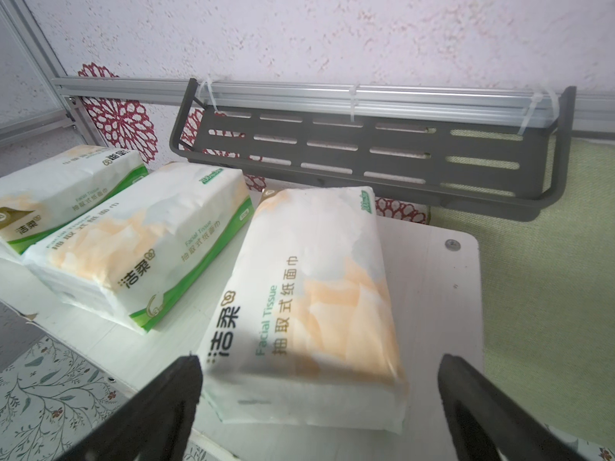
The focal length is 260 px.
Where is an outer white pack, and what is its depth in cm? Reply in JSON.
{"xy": [298, 352], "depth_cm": 10.3}
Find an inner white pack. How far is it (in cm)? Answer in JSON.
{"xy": [16, 208], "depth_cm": 21.3}
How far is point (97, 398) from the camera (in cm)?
48.7
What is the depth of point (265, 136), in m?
0.392
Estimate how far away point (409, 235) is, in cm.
23.3
